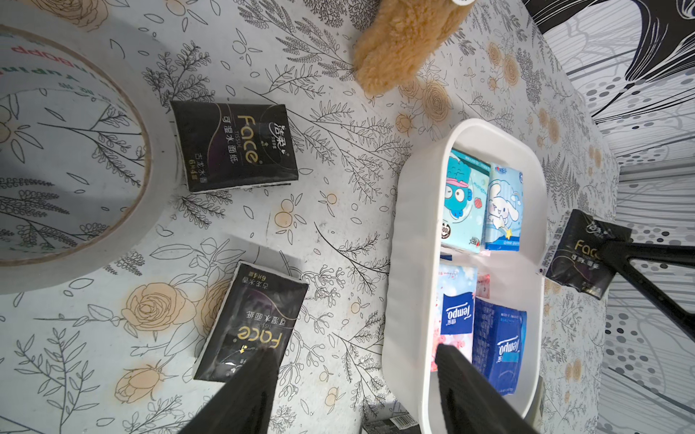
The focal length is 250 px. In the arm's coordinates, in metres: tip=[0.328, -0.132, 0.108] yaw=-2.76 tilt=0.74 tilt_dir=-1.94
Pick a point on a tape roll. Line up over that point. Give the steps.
Tape roll: at (75, 150)
Going straight down, the gripper lands at: (291, 306)
Gap right in the picture ≈ -0.108 m
Gap up in the picture ≈ 0.085 m
Picture right, in the arm's axes = (cos(yaw), sin(yaw)) = (cos(-2.76), sin(-2.76)) = (-0.928, -0.372)
Picture up, in the arm's axes = (-sin(yaw), cos(yaw)) = (0.372, -0.928)
Move = gap right × picture right + gap up × picture up = -0.108 × (-0.928, -0.372) + 0.085 × (0.372, -0.928) = (0.132, -0.039) m
Goal = tip + move = (0.328, -0.132) + (0.132, -0.039) = (0.460, -0.171) m
Length of the move = √(0.132² + (-0.039)²) = 0.138 m
Lined up to begin with (within 0.02 m)? 0.138 ≥ 0.02, so no
